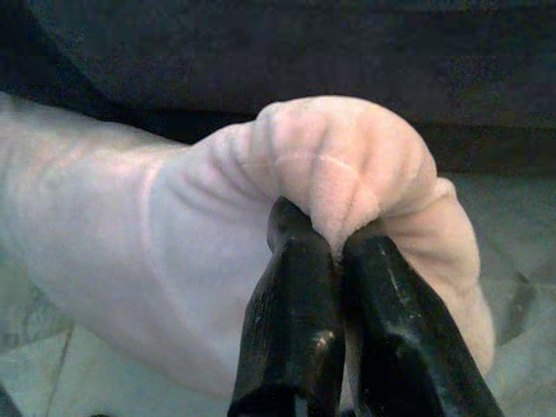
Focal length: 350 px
Q: Which object lies further away from the lens, the point at <102, 62> or the point at <413, 258>? Tell me briefly.
A: The point at <102, 62>, I'd say.
Q: Which one is deeper in the image, the point at <247, 82> or the point at <241, 188>? Tell me briefly.
A: The point at <247, 82> is further away.
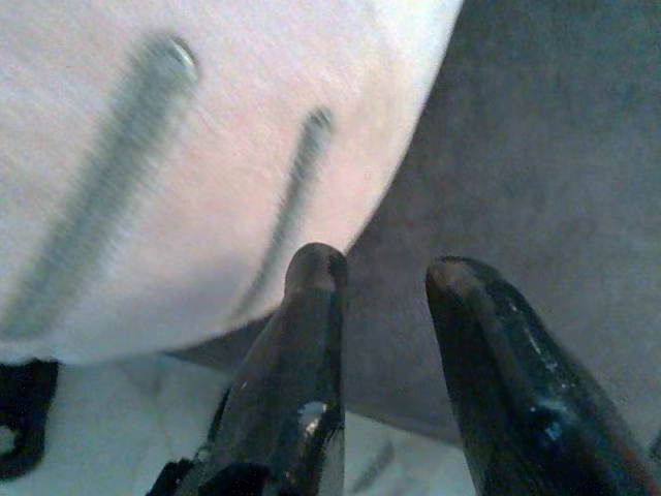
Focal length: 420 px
Q: Which object lies further away from the lens, the point at <629, 47> or the point at <411, 218>? Tell me briefly.
A: The point at <629, 47>, I'd say.
Q: Which one is deeper in the image, the point at <136, 460> or the point at <624, 90>? Tell me briefly.
A: The point at <136, 460> is further away.
